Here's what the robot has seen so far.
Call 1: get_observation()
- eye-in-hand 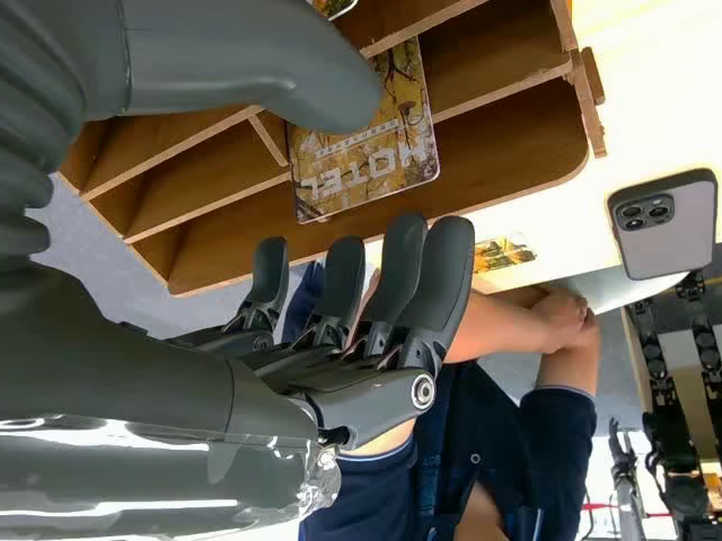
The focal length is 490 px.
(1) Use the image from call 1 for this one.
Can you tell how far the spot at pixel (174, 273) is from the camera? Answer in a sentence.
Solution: It's 22.5 centimeters away.
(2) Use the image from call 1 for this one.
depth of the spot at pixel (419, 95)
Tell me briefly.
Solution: Approximately 14.2 centimeters.
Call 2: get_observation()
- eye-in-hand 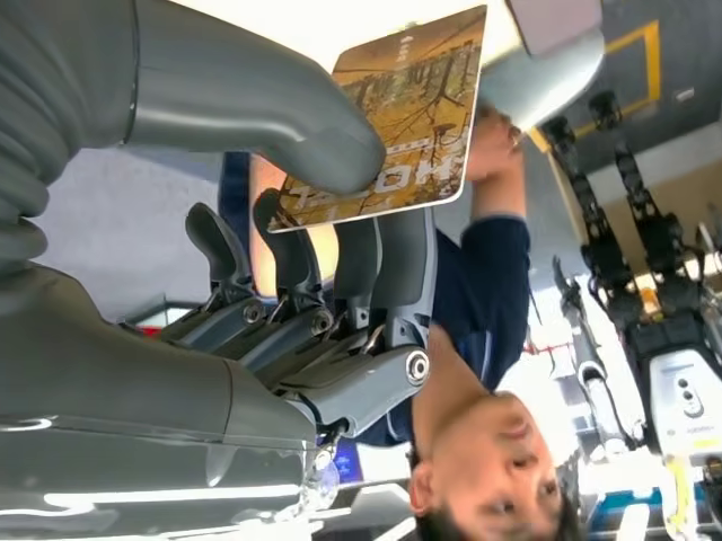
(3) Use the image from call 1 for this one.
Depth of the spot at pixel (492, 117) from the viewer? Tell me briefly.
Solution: 16.2 centimeters or so.
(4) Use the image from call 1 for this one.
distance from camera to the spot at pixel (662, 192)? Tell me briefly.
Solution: Estimated at 32.8 centimeters.
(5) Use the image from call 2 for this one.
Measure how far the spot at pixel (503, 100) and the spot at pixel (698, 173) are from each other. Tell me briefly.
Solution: Roughly 341.8 centimeters in a straight line.
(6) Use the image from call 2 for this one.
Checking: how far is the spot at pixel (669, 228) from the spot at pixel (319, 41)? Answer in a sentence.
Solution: I'd say 215.0 centimeters.
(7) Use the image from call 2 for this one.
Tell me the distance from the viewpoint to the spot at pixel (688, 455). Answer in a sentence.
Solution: It's roughly 152.7 centimeters from the lens.
